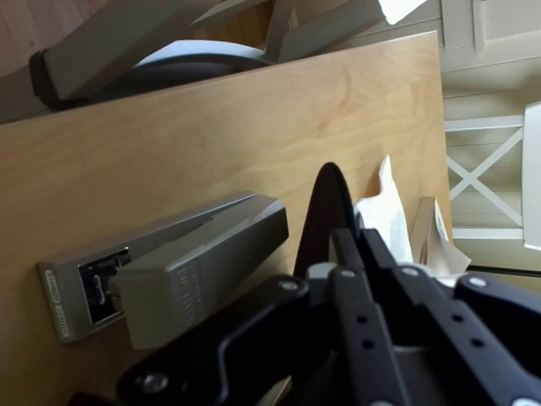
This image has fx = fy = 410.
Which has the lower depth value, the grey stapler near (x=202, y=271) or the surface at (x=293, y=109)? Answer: grey stapler near (x=202, y=271)
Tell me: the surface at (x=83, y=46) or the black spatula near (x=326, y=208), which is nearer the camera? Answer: black spatula near (x=326, y=208)
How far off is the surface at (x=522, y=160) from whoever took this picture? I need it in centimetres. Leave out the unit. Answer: 118.5
